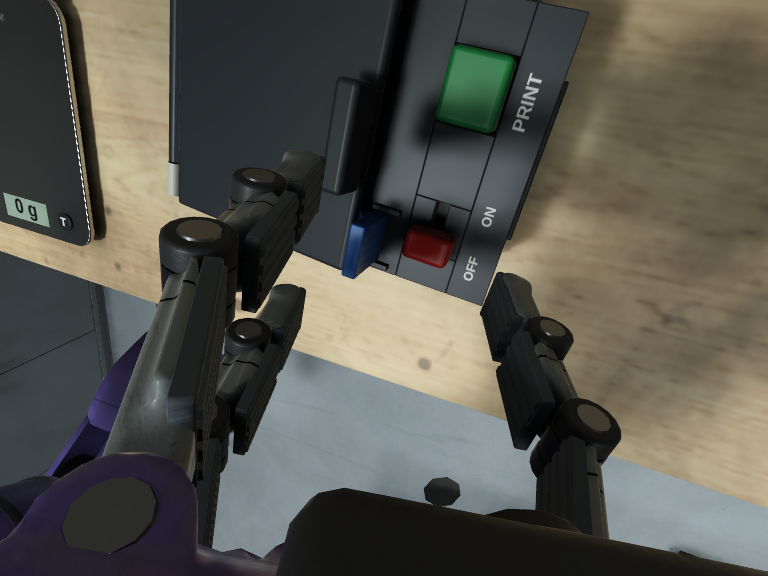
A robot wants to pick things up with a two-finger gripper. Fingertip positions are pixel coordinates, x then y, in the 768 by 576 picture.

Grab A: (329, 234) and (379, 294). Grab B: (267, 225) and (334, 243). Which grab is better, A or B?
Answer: A

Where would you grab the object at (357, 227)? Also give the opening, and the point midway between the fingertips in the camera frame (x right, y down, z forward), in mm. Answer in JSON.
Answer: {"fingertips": [[337, 236], [389, 256]], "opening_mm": 30, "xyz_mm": [-10, -21, 222]}

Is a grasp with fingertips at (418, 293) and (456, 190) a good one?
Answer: Yes

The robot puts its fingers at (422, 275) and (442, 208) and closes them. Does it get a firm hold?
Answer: Yes

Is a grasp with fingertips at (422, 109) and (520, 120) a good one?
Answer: Yes

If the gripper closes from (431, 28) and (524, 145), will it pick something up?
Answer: Yes

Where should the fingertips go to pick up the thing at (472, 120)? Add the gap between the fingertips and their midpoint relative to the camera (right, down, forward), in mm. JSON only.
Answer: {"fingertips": [[424, 77], [530, 103]], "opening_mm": 51, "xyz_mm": [42, -90, 200]}

